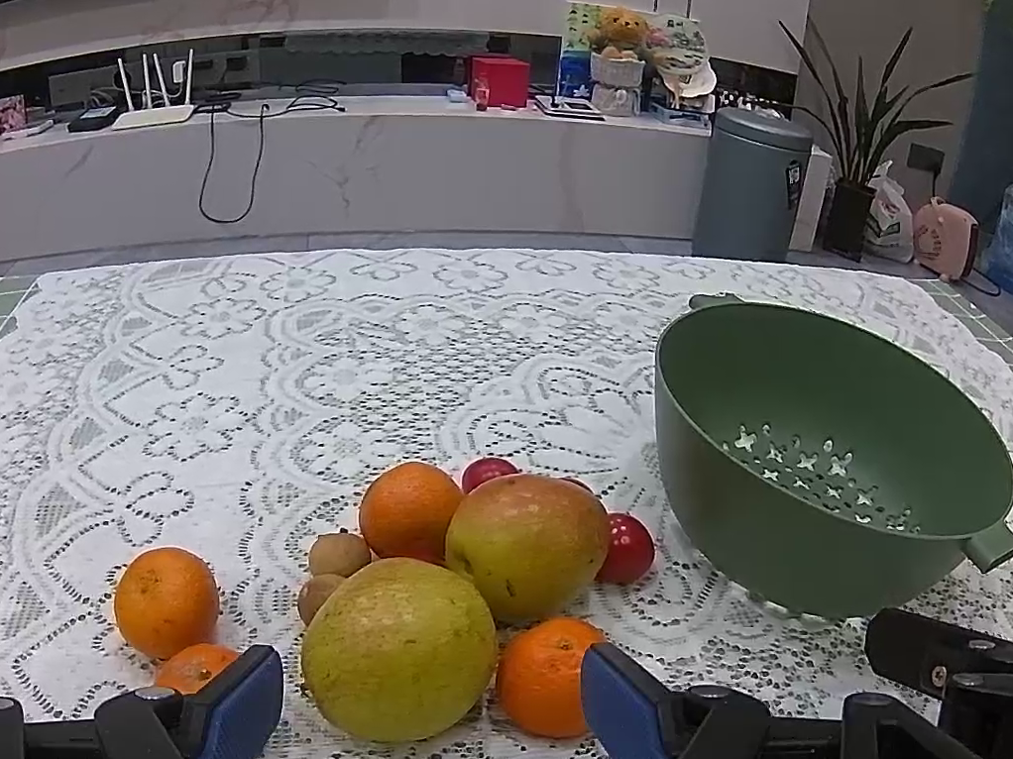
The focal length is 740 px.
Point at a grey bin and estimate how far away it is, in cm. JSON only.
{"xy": [759, 155], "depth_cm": 148.6}
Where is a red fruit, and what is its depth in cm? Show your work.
Position in the image: (632, 553)
Edge pixels: (621, 584), (635, 518)
Size in pixels = √((635 - 621)² + (584 - 518)²) = 67 px
True size ≈ 3.1 cm
Distance from the camera = focal length × true size / size in pixels = 740 × 3.1 / 67 = 34.2 cm
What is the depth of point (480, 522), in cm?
29.1
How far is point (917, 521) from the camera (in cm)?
35.4
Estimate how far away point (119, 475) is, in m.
0.39
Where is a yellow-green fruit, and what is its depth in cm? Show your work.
Position in the image: (401, 646)
Edge pixels: (348, 733), (451, 572)
Size in pixels = √((451 - 348)² + (733 - 572)²) = 191 px
True size ≈ 6.7 cm
Distance from the camera = focal length × true size / size in pixels = 740 × 6.7 / 191 = 26.0 cm
